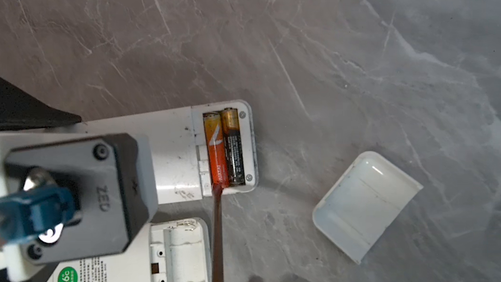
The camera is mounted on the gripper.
If the dark battery seen at x=229, y=114 and the white lid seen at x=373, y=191 exchange spots in this image, where does the dark battery seen at x=229, y=114 sit relative to the white lid, right or left?
1. right 2. left
1.
Horizontally in the camera view, the space between the dark battery seen at x=229, y=114 and the white lid lies on which side of the white lid, left or right?
1. left 2. right
1.
In image coordinates where y increases downward, which object has the smaller y value: the white lid or the dark battery seen at x=229, y=114?
1. the dark battery 2. the white lid
1.
